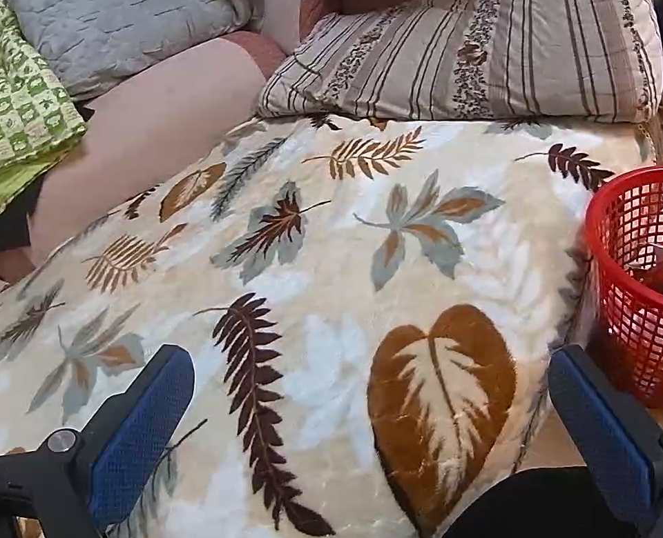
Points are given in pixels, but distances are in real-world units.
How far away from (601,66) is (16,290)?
3.087ft

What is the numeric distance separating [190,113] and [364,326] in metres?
0.669

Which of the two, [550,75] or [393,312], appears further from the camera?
[550,75]

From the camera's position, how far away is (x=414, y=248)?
378mm

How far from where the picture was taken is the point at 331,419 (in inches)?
10.61

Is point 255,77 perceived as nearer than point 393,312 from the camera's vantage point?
No

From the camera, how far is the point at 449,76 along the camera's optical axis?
0.575 meters

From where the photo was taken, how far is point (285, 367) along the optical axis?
310 mm

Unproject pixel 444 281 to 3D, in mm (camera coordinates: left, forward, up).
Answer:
(-91, 335, -11)

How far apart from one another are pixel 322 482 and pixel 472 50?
0.605 m

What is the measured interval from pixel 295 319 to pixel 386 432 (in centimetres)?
13.1

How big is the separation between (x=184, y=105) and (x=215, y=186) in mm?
301

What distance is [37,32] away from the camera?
0.628 m

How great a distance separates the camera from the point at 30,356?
411 millimetres

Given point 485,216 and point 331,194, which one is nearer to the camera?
point 485,216

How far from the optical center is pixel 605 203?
0.334m

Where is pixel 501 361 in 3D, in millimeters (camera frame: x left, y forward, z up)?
(-117, 277, -67)

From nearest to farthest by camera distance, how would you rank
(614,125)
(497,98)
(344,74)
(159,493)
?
(159,493) < (614,125) < (497,98) < (344,74)

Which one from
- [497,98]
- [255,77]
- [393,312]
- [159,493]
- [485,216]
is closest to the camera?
[159,493]

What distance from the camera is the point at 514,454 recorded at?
271 mm

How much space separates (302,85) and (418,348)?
0.634 meters

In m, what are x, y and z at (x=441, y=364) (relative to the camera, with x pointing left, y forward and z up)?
(-0.075, 0.283, -0.067)

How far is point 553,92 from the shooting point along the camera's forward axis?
0.453m
